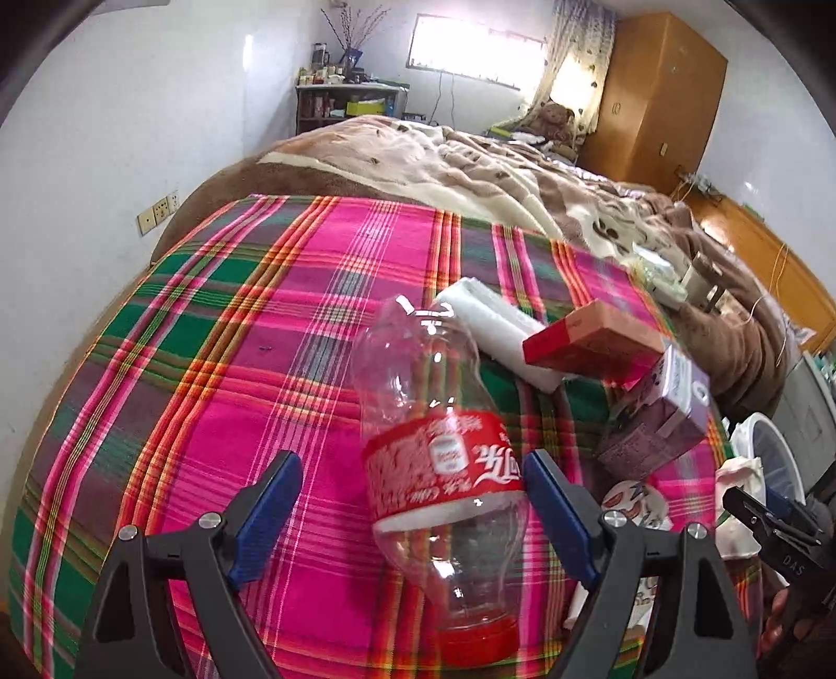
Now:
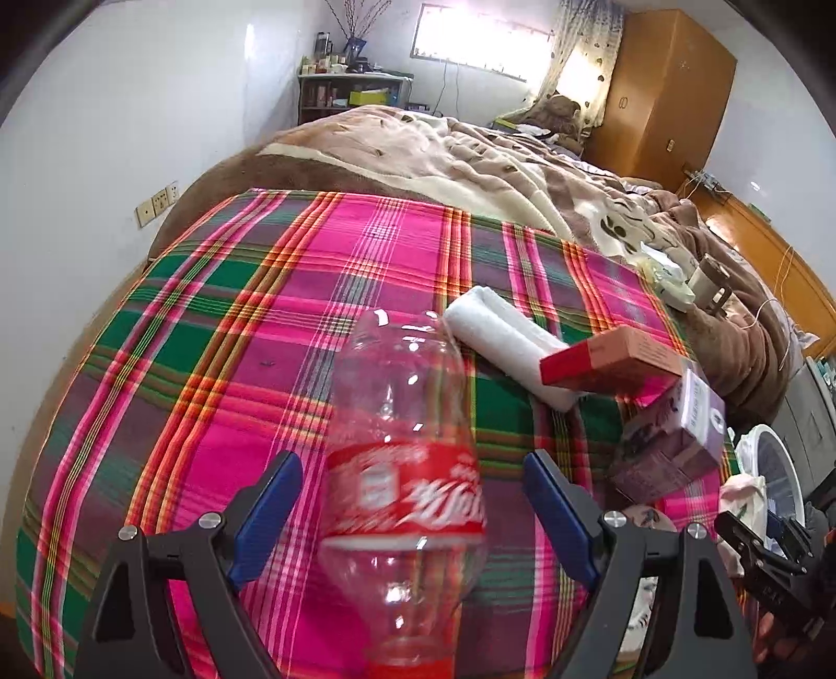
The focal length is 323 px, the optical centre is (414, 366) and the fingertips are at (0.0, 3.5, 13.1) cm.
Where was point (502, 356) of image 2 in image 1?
[487, 341]
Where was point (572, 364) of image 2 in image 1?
[552, 342]
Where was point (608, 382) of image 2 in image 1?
[589, 358]
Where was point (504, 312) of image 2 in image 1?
[491, 301]
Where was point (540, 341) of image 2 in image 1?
[524, 327]
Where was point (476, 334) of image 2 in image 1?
[463, 320]
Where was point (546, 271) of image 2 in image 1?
[533, 267]
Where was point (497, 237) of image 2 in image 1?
[486, 237]
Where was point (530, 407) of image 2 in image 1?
[516, 388]
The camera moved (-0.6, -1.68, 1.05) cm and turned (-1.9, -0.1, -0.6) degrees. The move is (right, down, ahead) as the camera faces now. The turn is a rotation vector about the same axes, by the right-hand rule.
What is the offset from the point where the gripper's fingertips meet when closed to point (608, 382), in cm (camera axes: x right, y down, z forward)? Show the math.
Match in image 1: (589, 358)
Lens distortion: large, but it mostly cancels out here
With the camera's turn undone = (589, 358) rotated by (1.9, 0.1, 0.6) degrees = (590, 349)
Parallax in y = 349 - 382 = -33 px
Pixels from centre = 349 - 366 = -17 px
Depth = (focal length * move down - pixels from centre * move ahead) / parallax = (323 * (-1.68) - (-17) * 1.05) / (-33) = (-542.64 - (-17.85)) / (-33) = -524.79 / (-33) = 15.9 cm
Right of the camera ~ 11.0 cm
Down from the camera ~ 0.9 cm
Offset = (right, down, depth) - fingertips = (11.0, 0.9, 15.9) - (0.0, 3.5, 13.1) = (11.0, -2.6, 2.8) cm
Between the fingers? no
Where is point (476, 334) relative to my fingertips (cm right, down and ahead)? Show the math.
Match in image 1: (463, 320)
Lens distortion: small
With the camera's turn undone = (463, 320) rotated by (1.9, 0.1, 0.6) degrees = (464, 310)
Parallax in y = 310 - 334 = -24 px
Pixels from centre = 310 - 366 = -56 px
Depth = (focal length * move down - pixels from centre * move ahead) / parallax = (323 * (-1.68) - (-56) * 1.05) / (-24) = (-542.64 - (-58.8)) / (-24) = -483.84 / (-24) = 20.2 cm
Right of the camera = (x - centre x) * depth / focal length = (476 - 414) * 20.2 / 323 = 3.9 cm
Down from the camera = (y - centre y) * depth / focal length = (334 - 366) * 20.2 / 323 = -2.0 cm
Offset = (right, down, depth) - fingertips = (3.9, -2.0, 20.2) - (0.0, 3.5, 13.1) = (3.9, -5.5, 7.1) cm
Between the fingers? no
